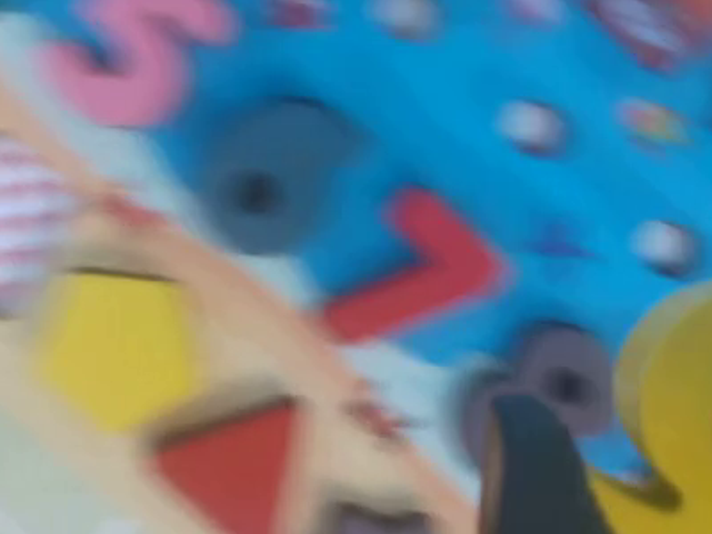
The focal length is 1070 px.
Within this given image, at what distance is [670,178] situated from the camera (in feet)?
0.778

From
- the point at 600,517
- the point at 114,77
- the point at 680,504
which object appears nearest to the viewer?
the point at 600,517

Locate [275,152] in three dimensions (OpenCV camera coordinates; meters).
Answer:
(-0.018, -0.025, 0.233)

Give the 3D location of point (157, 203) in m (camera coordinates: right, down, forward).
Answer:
(-0.044, -0.014, 0.238)

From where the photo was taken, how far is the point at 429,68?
0.233m

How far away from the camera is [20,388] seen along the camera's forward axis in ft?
0.797

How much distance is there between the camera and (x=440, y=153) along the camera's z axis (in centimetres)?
23.5

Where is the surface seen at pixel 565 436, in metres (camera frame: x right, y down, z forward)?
(0.019, 0.016, 0.101)

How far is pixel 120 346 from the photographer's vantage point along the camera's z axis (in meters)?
0.236

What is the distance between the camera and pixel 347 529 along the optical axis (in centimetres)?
23.6

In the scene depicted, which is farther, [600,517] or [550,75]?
[550,75]

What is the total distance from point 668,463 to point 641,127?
12.7 centimetres

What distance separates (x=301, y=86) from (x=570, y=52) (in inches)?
2.29

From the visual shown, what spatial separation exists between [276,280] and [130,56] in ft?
0.191

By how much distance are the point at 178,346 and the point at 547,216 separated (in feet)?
0.281

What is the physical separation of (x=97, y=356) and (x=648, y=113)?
0.132 meters

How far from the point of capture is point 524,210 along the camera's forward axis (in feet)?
0.775

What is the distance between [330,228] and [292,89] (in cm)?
3.1

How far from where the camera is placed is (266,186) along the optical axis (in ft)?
0.763

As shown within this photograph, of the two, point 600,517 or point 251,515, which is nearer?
point 600,517

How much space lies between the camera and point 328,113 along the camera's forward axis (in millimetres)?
232

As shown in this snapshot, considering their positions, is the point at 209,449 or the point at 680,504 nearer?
the point at 680,504

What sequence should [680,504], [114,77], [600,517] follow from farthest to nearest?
[114,77]
[680,504]
[600,517]
